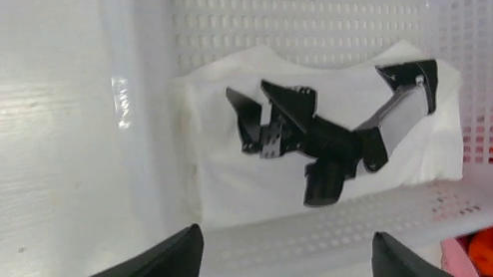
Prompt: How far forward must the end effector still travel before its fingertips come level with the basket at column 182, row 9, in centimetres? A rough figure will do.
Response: 23 cm

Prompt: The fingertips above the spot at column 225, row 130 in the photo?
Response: No

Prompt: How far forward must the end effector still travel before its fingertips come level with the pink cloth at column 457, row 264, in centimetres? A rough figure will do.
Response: 15 cm

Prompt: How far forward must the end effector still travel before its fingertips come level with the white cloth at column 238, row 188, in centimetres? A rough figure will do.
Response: 13 cm

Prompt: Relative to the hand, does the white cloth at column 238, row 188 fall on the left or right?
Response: Left

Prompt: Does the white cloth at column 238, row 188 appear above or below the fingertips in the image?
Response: Above

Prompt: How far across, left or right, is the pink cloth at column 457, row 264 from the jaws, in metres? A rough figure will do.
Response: Right by 0.19 m

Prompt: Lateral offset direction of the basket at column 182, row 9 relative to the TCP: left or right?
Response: Left

